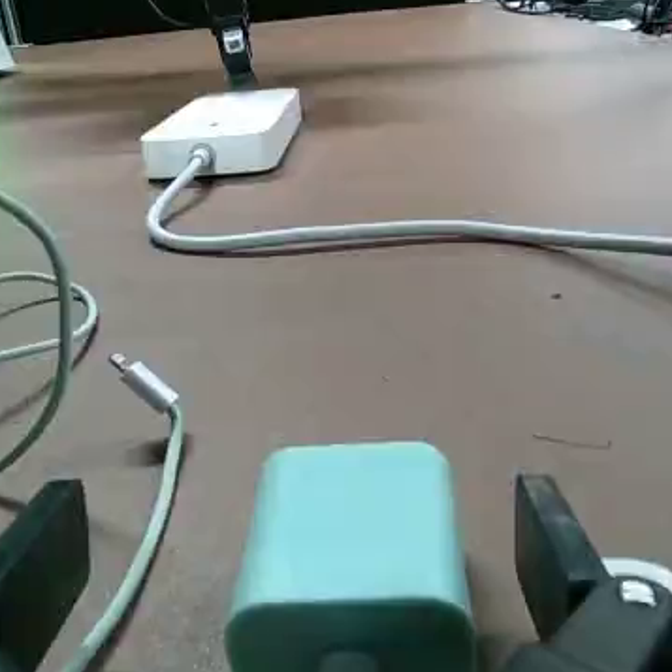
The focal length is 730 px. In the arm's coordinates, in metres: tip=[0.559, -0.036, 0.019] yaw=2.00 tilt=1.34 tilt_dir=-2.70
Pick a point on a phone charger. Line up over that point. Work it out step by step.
Phone charger: at (349, 546)
Going straight down, the gripper lands at: (307, 484)
Offset right in the image: about 0.009 m
Offset up in the image: about -0.024 m
Image right, in the arm's axes = (cos(yaw), sin(yaw)) = (cos(2.00), sin(2.00)) = (-0.416, 0.909)
Image up, in the arm's axes = (-sin(yaw), cos(yaw)) = (-0.909, -0.416)
Move = offset right * image right + offset up * image up = 0.009 * (-0.416, 0.909) + (-0.024) * (-0.909, -0.416) = (0.018, 0.018) m
Target = tip + move = (0.559, -0.036) + (0.018, 0.018) = (0.577, -0.018) m
Length of the move = sqrt(0.018^2 + 0.018^2) = 0.025 m
Lined up already (within 0.02 m)? 0.025 >= 0.02, so no
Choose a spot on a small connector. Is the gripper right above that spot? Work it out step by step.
Small connector: at (147, 381)
Going straight down, the gripper lands at: (307, 484)
Offset right in the image: about -0.049 m
Offset up in the image: about 0.056 m
Image right, in the arm's axes = (cos(yaw), sin(yaw)) = (cos(2.00), sin(2.00)) = (-0.416, 0.909)
Image up, in the arm's axes = (-sin(yaw), cos(yaw)) = (-0.909, -0.416)
Move = offset right * image right + offset up * image up = -0.049 * (-0.416, 0.909) + 0.056 * (-0.909, -0.416) = (-0.031, -0.068) m
Target = tip + move = (0.559, -0.036) + (-0.031, -0.068) = (0.528, -0.104) m
Length of the move = sqrt((-0.031)^2 + (-0.068)^2) = 0.075 m
Lined up (within 0.02 m)? 0.075 >= 0.02, so no
